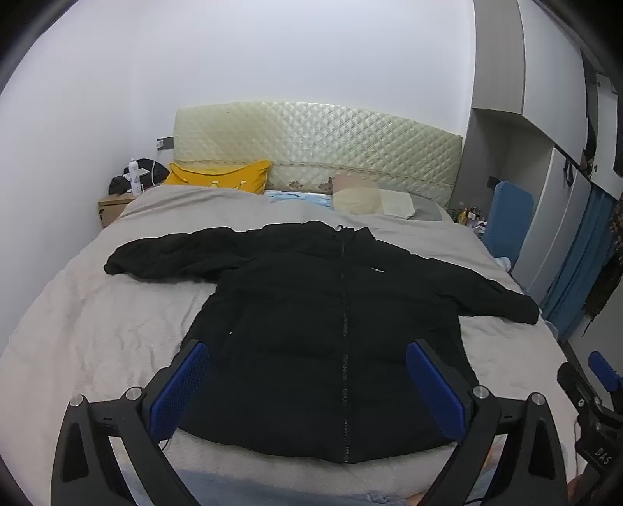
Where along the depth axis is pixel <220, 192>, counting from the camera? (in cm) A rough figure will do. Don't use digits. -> one hundred two centimetres
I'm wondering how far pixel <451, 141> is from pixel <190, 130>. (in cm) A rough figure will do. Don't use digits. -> one hundred fifty-six centimetres
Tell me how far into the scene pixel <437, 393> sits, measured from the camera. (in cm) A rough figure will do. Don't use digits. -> eight centimetres
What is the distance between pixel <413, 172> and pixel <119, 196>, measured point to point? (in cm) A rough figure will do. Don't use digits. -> one hundred seventy-eight centimetres
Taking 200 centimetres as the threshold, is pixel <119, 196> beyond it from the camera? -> no
